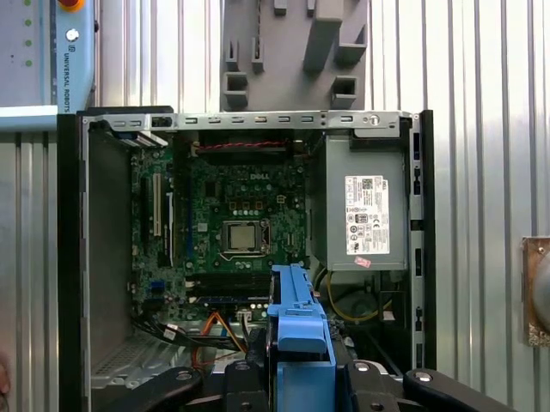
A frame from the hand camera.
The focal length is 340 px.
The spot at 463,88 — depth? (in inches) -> About 19.5 inches.
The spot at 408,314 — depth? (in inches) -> About 13.1 inches.
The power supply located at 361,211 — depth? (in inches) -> About 13.2 inches.
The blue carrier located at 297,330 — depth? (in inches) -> About 5.0 inches.
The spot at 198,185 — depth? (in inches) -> About 18.8 inches.
